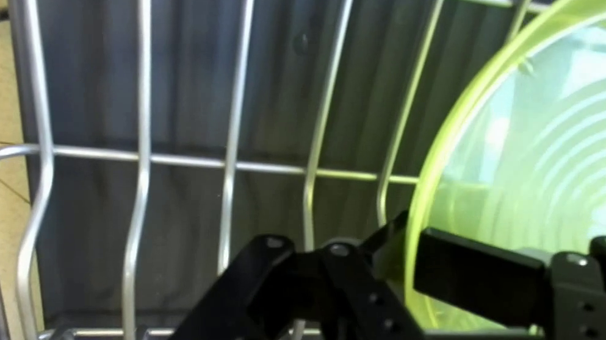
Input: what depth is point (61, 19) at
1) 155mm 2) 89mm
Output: 1
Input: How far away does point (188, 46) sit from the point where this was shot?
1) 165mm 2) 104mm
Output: 1
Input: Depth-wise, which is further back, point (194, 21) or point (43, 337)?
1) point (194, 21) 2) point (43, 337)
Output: 2
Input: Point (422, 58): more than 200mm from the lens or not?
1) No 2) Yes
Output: 1
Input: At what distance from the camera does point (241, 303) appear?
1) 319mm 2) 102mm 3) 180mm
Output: 2
